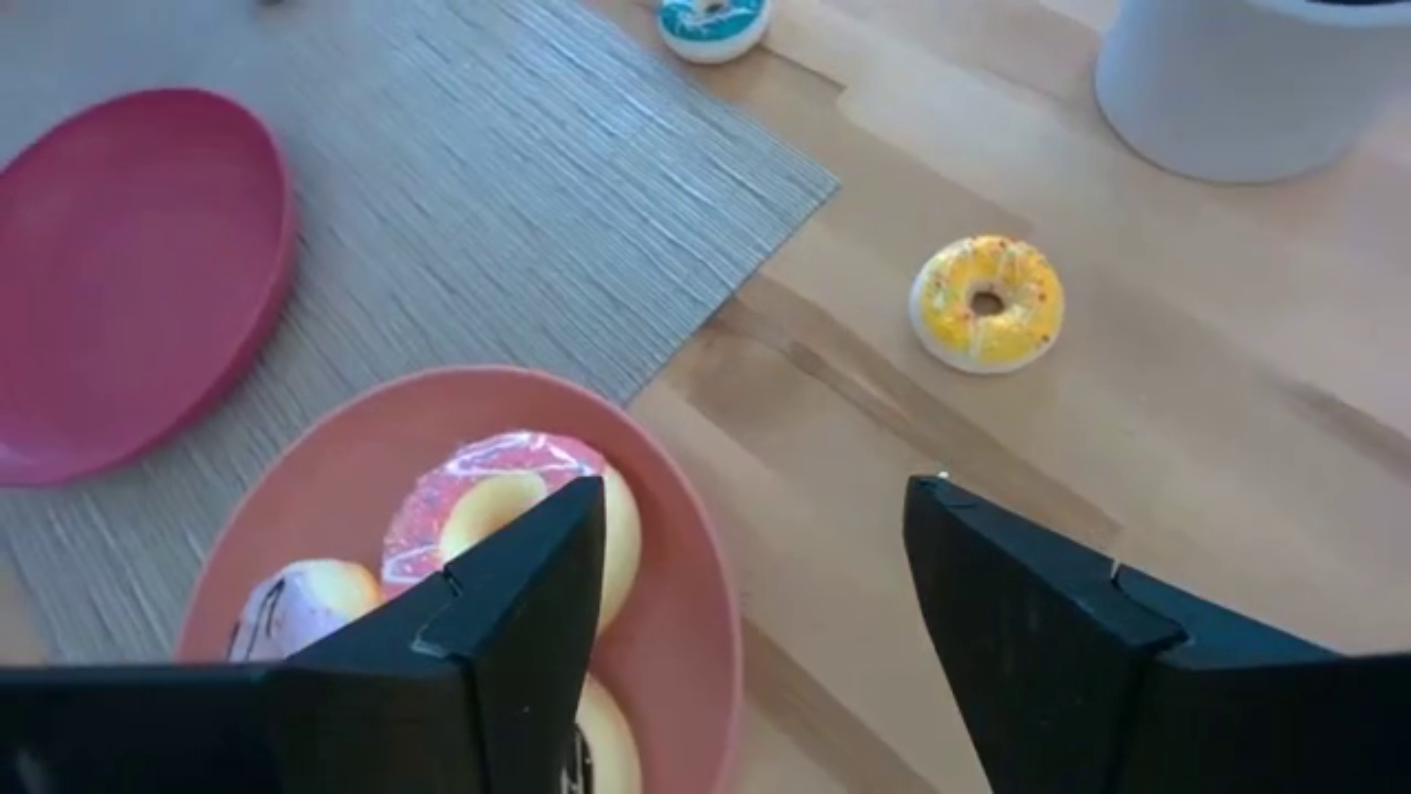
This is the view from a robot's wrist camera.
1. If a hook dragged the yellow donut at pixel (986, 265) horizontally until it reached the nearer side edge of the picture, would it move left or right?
right
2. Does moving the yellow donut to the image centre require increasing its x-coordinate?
no
